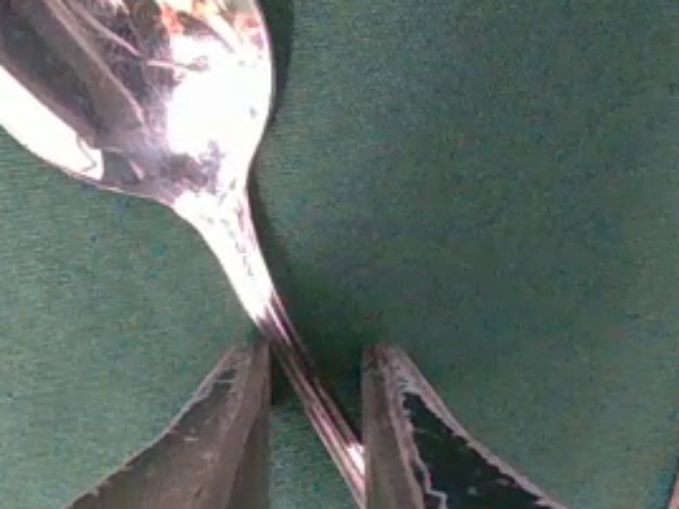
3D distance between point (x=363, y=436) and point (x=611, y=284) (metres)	0.039
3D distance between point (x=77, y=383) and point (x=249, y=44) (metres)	0.059
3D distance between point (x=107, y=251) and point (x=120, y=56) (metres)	0.033
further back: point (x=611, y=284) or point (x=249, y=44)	point (x=611, y=284)
